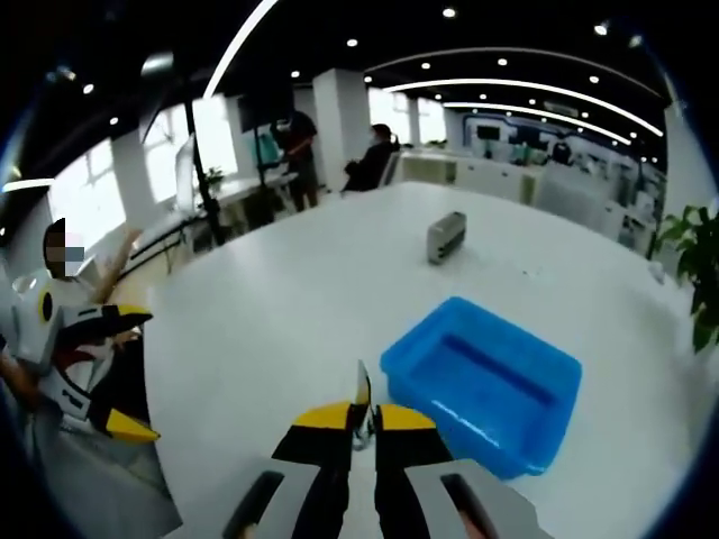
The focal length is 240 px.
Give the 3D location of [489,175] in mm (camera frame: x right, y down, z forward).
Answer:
(1288, -1134, 1996)

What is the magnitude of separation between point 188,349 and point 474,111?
21.410 ft

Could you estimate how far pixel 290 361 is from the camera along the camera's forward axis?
0.26m

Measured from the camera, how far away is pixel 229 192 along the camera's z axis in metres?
1.75

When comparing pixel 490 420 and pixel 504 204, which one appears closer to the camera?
pixel 490 420

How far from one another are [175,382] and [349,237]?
0.45 meters

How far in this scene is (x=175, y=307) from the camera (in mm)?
375

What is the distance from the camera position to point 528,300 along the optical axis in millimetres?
307

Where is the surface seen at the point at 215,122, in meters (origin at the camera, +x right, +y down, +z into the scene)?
(-2.329, -2.589, 2.549)

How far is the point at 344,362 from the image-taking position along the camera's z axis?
25.9cm

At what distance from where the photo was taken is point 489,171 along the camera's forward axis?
6.479 feet

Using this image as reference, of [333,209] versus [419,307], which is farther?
[333,209]

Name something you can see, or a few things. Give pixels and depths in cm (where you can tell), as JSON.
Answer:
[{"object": "tweezers", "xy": [362, 393]}, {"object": "container", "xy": [483, 383], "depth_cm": 21.2}]

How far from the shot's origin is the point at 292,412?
0.682ft

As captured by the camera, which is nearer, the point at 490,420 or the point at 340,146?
the point at 490,420

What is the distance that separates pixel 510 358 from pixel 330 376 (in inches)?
7.73

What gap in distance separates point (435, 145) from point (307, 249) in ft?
16.55

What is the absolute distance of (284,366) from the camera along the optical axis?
0.843 ft
